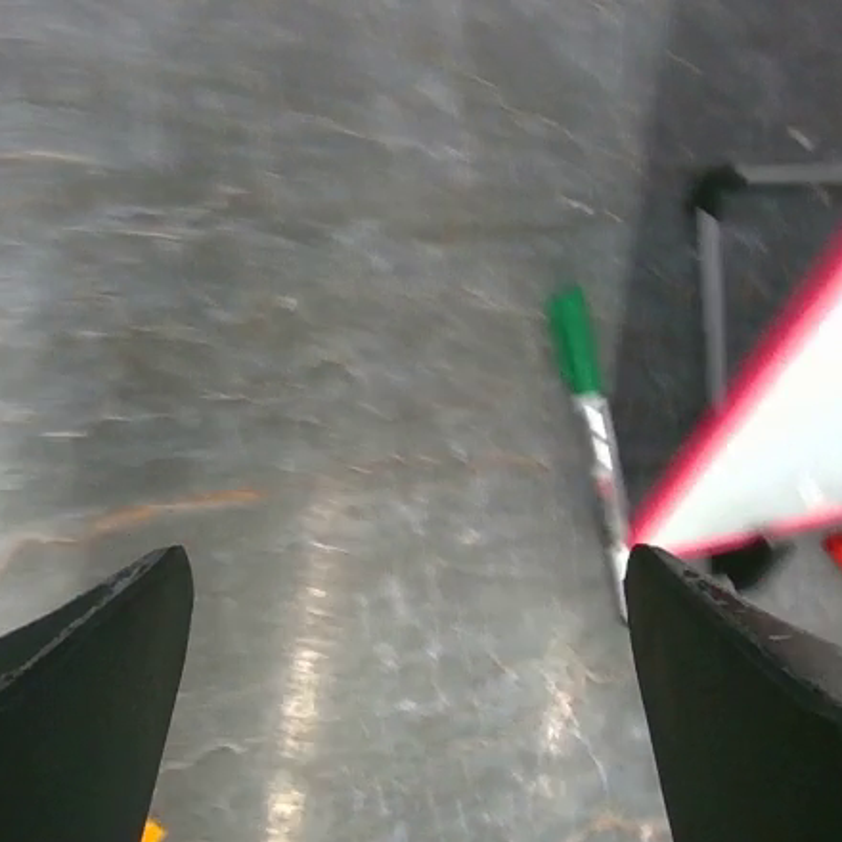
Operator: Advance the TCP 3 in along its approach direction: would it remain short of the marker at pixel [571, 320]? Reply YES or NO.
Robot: YES
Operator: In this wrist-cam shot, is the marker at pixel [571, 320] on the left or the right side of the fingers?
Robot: right
